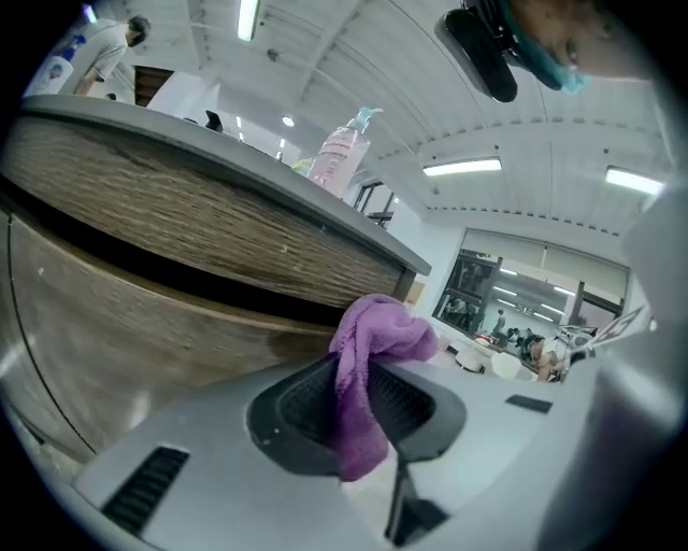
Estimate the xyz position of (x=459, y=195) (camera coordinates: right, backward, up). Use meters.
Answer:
(2.285, -2.730, 1.623)

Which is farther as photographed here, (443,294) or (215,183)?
(443,294)

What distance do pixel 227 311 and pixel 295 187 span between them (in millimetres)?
90

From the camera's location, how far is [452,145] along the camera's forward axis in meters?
1.699

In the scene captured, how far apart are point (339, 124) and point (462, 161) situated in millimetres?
2037

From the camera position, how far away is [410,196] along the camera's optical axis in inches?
137.94

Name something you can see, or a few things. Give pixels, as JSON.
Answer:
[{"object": "cabinet door", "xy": [130, 313]}]

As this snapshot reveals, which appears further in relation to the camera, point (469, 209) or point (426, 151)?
point (469, 209)

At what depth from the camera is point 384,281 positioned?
135mm

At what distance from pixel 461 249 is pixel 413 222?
147.0 centimetres

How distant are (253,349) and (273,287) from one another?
1.83 inches

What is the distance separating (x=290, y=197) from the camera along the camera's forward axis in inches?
3.07

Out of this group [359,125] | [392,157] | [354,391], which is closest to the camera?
[354,391]

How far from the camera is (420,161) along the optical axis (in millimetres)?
2280

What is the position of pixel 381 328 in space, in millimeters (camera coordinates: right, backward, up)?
(21, -96, -33)

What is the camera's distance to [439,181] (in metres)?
2.672

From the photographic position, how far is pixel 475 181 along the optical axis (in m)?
2.128

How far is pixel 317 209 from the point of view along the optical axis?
0.281 ft
